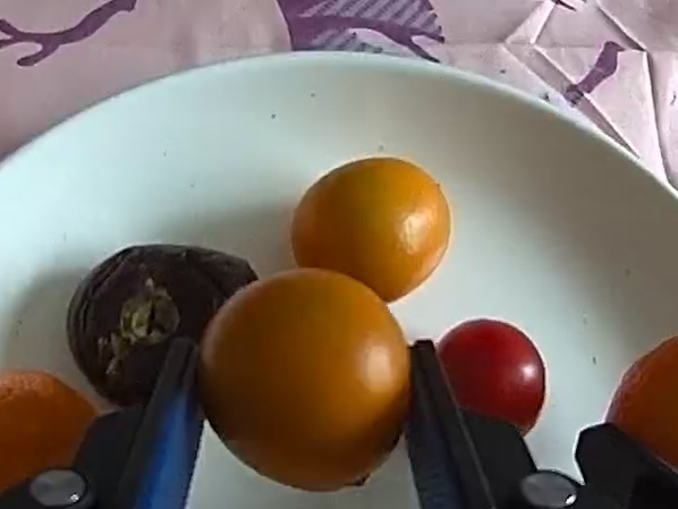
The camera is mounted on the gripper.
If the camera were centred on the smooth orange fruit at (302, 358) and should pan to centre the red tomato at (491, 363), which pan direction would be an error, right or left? left
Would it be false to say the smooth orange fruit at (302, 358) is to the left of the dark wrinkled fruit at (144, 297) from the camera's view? yes
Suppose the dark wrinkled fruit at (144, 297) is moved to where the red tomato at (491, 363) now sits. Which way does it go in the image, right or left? right
